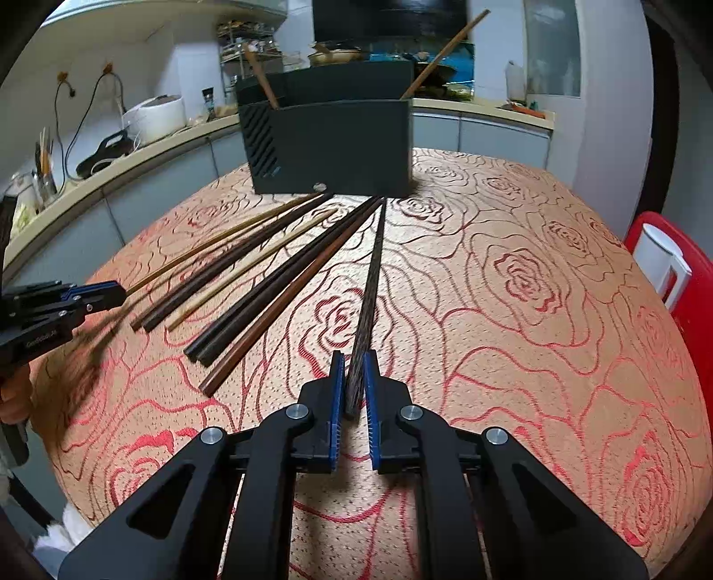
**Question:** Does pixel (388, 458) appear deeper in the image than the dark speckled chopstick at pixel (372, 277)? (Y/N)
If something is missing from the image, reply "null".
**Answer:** N

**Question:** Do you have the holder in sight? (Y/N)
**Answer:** Y

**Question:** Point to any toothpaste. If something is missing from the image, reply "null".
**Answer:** null

